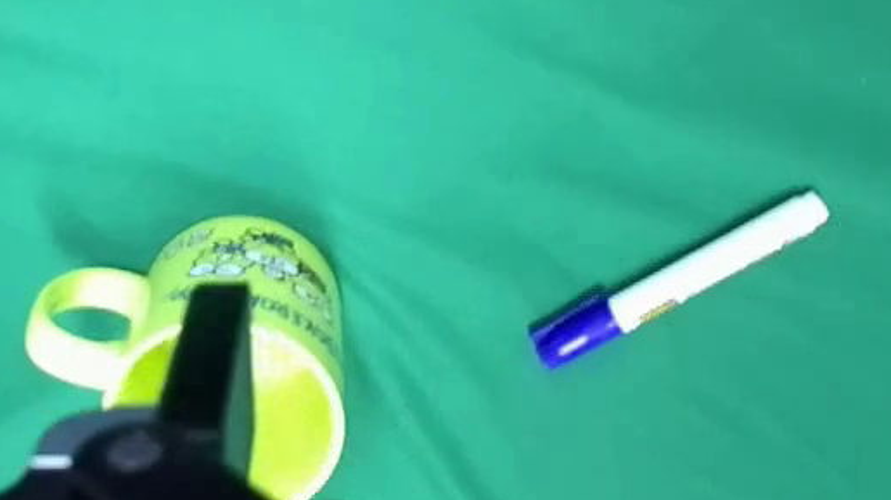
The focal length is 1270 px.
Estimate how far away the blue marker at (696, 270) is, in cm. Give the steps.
Actual size ≈ 13.3 cm
Endpoints: (535, 348), (827, 209)
Size in the image = √((827 - 535)² + (348 - 209)²) = 323 px
Distance = focal length × actual size / size in the image = 1270 × 13.3 / 323 = 52.3 cm
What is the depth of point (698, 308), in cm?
54.6
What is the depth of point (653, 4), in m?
0.498
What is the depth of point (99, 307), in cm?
51.7
